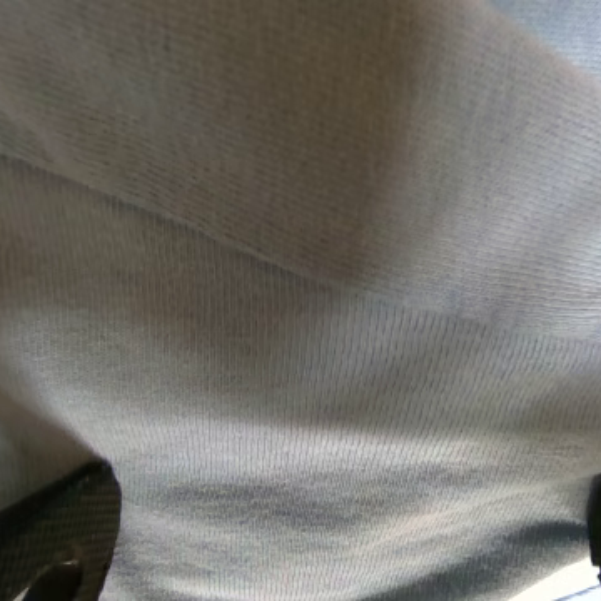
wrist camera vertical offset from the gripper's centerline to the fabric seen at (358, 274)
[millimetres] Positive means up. 42
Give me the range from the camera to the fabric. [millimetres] 76
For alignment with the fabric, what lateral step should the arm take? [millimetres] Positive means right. 1
